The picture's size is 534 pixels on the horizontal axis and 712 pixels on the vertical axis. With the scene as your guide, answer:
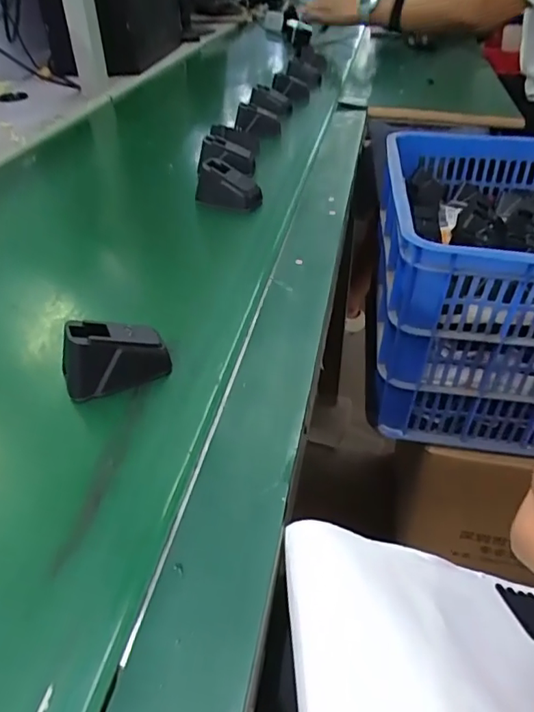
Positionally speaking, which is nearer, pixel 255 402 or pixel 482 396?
pixel 255 402

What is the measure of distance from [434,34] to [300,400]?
1.26m

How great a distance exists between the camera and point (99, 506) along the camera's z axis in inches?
11.28

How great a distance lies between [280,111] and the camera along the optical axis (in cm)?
90.3

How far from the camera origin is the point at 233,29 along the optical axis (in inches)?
76.50

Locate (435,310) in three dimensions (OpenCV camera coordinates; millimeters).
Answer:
(197, -53, 625)

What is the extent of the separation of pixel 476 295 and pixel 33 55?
3.514 ft

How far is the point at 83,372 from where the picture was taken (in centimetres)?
34.3

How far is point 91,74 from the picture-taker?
3.299 feet

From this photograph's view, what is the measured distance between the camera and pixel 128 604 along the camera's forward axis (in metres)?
0.24

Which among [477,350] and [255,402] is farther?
[477,350]

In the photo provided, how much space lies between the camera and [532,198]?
2.697 ft

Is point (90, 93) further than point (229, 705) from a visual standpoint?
Yes

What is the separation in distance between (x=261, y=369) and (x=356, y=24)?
141.3 centimetres

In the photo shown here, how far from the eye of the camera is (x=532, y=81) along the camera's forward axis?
1.24 m

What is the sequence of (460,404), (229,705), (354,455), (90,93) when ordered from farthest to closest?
(354,455)
(90,93)
(460,404)
(229,705)

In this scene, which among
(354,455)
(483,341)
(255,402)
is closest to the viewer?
(255,402)

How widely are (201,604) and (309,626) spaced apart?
5.0cm

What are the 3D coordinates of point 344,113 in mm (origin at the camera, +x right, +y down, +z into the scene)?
(125, -392, 863)

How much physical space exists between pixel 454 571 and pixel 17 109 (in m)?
1.08

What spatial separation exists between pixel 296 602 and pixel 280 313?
0.739ft

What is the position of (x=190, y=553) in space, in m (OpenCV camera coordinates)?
(-0.037, 0.096, 0.259)

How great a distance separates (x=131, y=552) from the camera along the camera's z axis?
0.863ft
